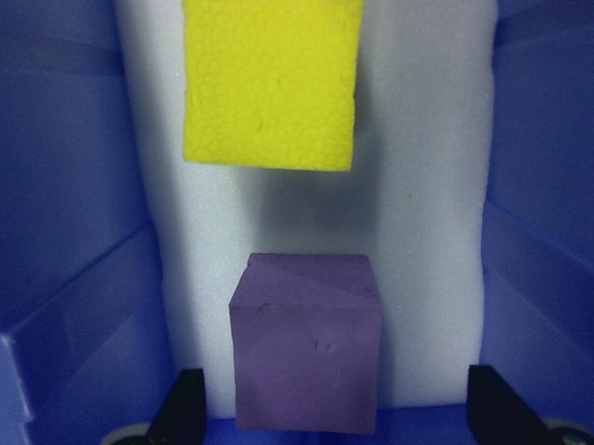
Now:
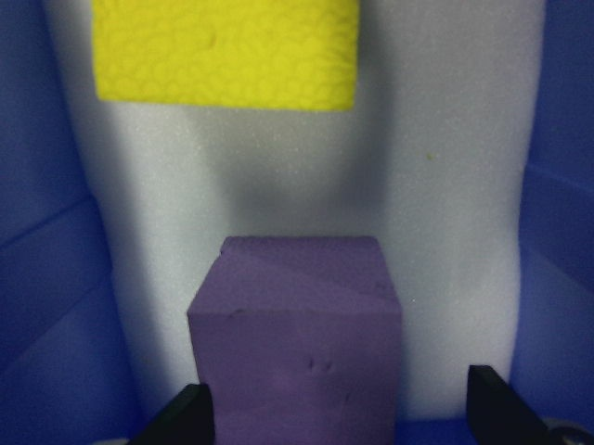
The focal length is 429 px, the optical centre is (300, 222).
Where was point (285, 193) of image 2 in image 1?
[300, 221]
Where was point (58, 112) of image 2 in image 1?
[132, 159]
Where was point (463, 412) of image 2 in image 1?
[441, 400]
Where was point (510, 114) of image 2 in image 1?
[470, 165]
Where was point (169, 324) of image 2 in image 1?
[205, 324]
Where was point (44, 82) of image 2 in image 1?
[123, 138]
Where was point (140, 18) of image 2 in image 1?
[215, 112]
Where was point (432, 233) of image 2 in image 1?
[414, 253]
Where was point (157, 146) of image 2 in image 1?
[203, 185]
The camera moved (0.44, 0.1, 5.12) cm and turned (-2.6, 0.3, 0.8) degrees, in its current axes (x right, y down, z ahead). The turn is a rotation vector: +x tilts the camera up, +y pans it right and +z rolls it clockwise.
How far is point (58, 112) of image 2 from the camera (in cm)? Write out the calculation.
Match in image 1: (132, 159)
Lens distortion: small
With the camera's turn undone = (132, 159) rotated by (2.6, -0.3, -0.8) degrees = (127, 141)
Disparity in x = 127 - 58 = 69 px
Pixels from centre = 127 - 300 = -173 px
Depth = (focal length * move right - pixels from centre * move ahead) / disparity = (429 * 0.44 - (-173) * 5.12) / 69 = (188.76 - (-885.76)) / 69 = 1074.52 / 69 = 15.6 cm
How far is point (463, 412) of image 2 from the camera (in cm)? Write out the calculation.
Match in image 1: (441, 400)
Lens distortion: small
With the camera's turn undone = (441, 400) rotated by (2.6, -0.3, -0.8) degrees = (438, 375)
Disparity in y = 375 - 412 = -37 px
Pixels from centre = 375 - 222 = 153 px
Depth = (focal length * move down - pixels from centre * move ahead) / disparity = (429 * 0.1 - 153 * 5.12) / (-37) = (42.9 - 783.36) / (-37) = -740.46 / (-37) = 20.0 cm
